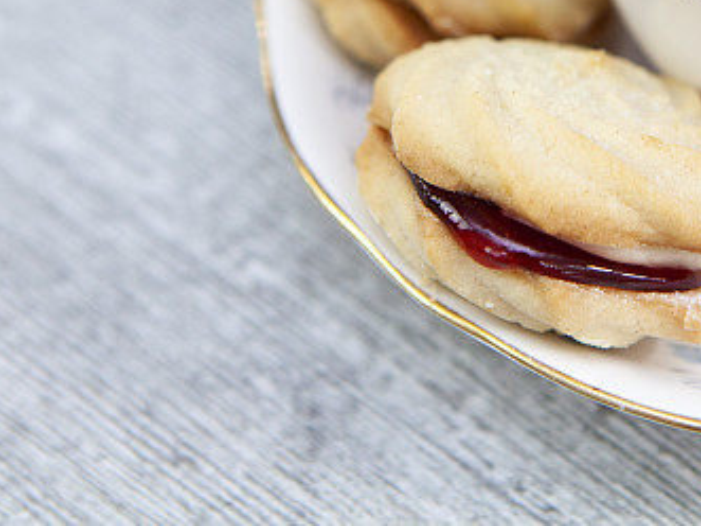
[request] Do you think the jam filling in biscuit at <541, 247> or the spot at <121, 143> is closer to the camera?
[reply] Going with the jam filling in biscuit at <541, 247>.
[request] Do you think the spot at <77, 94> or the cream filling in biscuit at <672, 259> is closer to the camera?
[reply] Going with the cream filling in biscuit at <672, 259>.
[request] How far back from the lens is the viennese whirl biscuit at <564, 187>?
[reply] Somewhere near 26.9cm.
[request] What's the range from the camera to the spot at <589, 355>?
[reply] Close to 27.8cm.
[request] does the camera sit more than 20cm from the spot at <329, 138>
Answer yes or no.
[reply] Yes.
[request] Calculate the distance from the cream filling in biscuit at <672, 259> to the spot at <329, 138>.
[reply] Around 5.1cm, point to point.
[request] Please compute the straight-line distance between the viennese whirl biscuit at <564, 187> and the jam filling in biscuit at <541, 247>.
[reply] Roughly 0.8cm.
